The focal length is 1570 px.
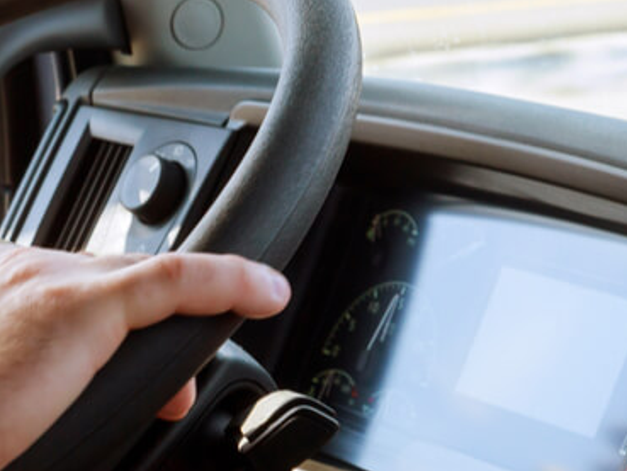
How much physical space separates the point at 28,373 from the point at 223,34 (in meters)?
1.08

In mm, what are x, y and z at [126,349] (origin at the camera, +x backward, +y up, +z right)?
(-681, -50, -82)

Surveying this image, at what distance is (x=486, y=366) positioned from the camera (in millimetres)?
1289

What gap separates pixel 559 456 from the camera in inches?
46.9

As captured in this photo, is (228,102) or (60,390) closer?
(60,390)

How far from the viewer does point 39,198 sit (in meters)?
1.64

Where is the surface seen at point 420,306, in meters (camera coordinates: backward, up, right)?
(-1.37, -0.06, 0.09)

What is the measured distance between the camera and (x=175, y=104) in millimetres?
1568

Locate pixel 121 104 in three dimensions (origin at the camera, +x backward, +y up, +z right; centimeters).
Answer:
(-164, 14, -20)

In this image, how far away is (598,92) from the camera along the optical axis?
64.1 inches

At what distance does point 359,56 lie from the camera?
0.82 meters

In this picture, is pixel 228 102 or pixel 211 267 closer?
pixel 211 267

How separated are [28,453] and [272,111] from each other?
0.71 ft

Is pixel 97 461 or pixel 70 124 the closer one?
pixel 97 461

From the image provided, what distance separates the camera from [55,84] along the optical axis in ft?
5.87

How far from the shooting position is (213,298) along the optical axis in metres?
0.68

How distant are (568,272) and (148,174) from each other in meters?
0.42

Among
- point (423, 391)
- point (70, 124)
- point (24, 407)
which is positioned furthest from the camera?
point (70, 124)

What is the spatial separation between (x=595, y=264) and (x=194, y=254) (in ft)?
1.97

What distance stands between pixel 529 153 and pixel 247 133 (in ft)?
1.02

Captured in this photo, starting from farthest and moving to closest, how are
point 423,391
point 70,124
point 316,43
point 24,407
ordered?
point 70,124, point 423,391, point 316,43, point 24,407

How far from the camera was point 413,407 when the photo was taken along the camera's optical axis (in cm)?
133

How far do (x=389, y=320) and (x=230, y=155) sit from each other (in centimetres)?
22
